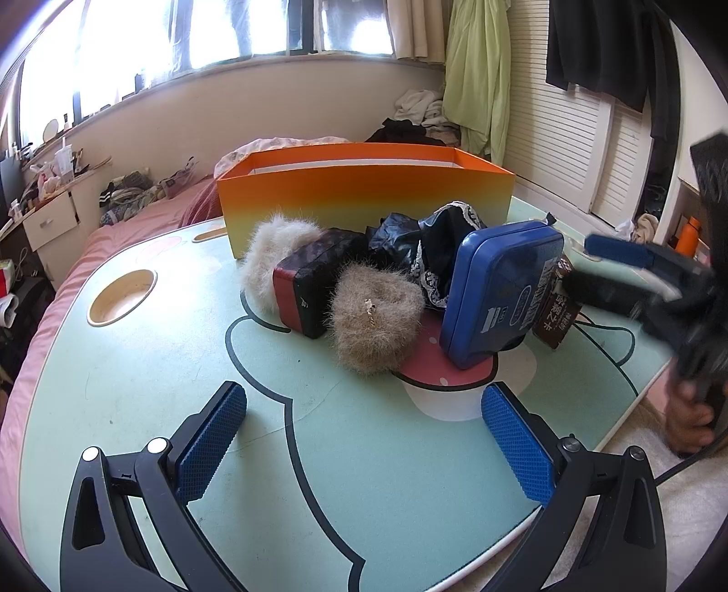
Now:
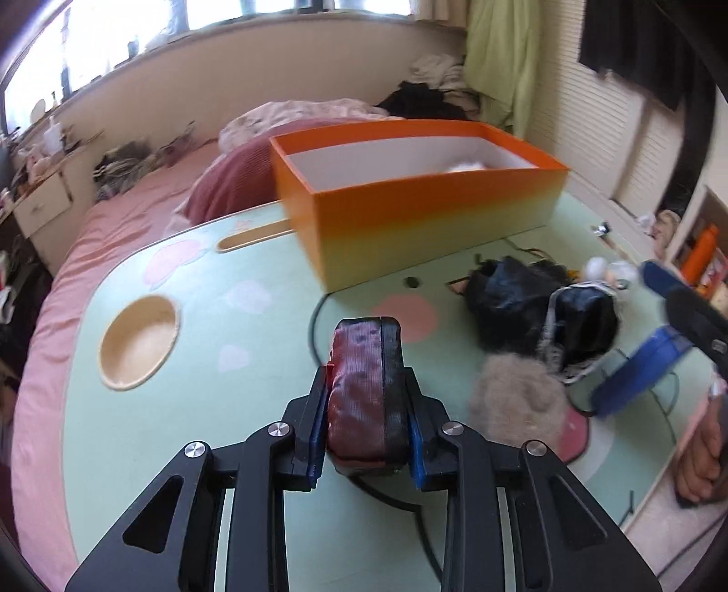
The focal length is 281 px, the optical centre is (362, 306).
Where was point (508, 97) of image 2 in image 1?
[485, 126]
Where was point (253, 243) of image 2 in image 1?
[220, 236]
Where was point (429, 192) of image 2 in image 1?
[336, 176]
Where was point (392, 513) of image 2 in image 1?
[265, 404]
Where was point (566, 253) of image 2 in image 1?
hidden
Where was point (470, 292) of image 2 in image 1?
[365, 243]
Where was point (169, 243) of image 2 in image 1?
[157, 240]
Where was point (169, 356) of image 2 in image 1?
[141, 303]
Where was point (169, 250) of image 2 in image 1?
[157, 243]
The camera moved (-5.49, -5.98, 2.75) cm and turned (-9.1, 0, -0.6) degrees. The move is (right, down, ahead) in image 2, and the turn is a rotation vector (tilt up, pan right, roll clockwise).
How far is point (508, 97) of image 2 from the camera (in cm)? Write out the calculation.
Same point in image 1: (485, 126)
Lens distortion: too large to triangulate
Depth: about 76.5 cm
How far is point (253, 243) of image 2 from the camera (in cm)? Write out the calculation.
Same point in image 1: (220, 236)
Lens distortion: too large to triangulate
Depth: about 20.3 cm
